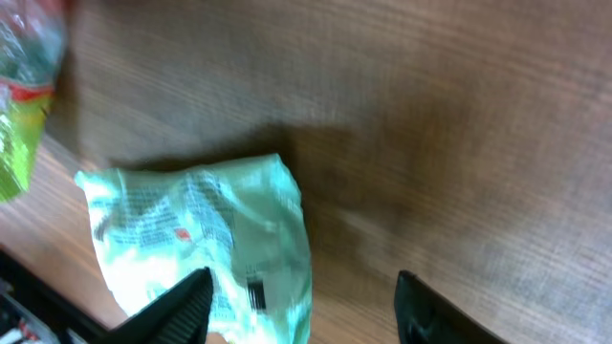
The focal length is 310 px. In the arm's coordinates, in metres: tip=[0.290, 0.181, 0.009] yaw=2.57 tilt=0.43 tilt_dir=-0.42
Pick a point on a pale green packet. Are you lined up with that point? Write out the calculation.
Pale green packet: pixel (211, 216)
Where the gripper would land: (309, 272)
Gap right in the image ≈ -0.031 m
Gap up in the image ≈ 0.017 m
Image right, in the arm's axes = (cos(yaw), sin(yaw)) = (cos(2.57), sin(2.57)) = (-0.841, 0.541)
Image up, in the arm's axes = (-sin(yaw), cos(yaw)) = (-0.541, -0.841)
Move = gap right × image right + gap up × image up = -0.031 × (-0.841, 0.541) + 0.017 × (-0.541, -0.841) = (0.017, -0.031) m
New position = tip + move = (0.290, 0.181) + (0.017, -0.031) = (0.307, 0.150) m
Length of the move = √(0.017² + (-0.031)²) = 0.035 m
Lined up (within 0.02 m)? 0.035 ≥ 0.02, so no
